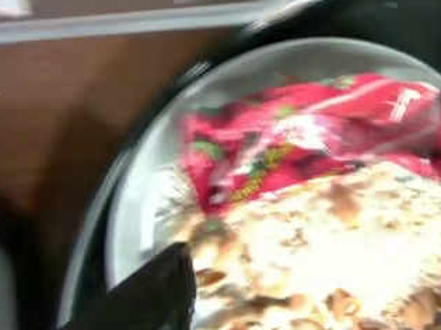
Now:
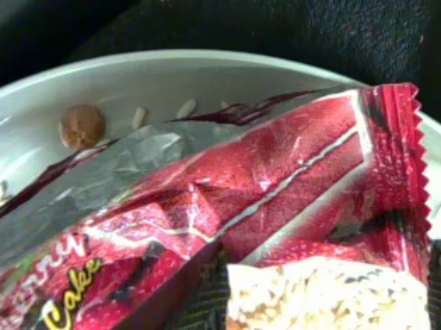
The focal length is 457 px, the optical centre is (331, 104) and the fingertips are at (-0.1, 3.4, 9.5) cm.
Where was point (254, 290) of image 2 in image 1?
[358, 175]
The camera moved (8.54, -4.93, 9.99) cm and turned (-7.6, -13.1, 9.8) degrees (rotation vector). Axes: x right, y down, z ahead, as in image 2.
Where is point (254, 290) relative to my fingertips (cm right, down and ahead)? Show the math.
Match in image 1: (358, 175)
Lens distortion: small
With the camera's turn undone = (358, 175) rotated by (7.6, 13.1, -9.8) degrees = (472, 101)
Parallax in x = 472 - 254 = 218 px
Pixels from centre = 472 - 331 = 141 px
Depth = (focal length · move right - pixels from centre · move ahead) / parallax = (457 · 8.54 - 141 · 9.99) / 218 = (3902.78 - 1408.59) / 218 = 2494.19 / 218 = 11.4 cm
Right of the camera = (x - centre x) · depth / focal length = (254 - 331) · 11.4 / 457 = -1.9 cm
Down from the camera = (y - centre y) · depth / focal length = (290 - 104) · 11.4 / 457 = 4.6 cm
From the fingertips = (right, down, depth) - fingertips = (-1.9, 4.6, 11.4) - (-0.1, 3.4, 9.5) = (-1.8, 1.2, 1.9) cm
Between the fingers? no
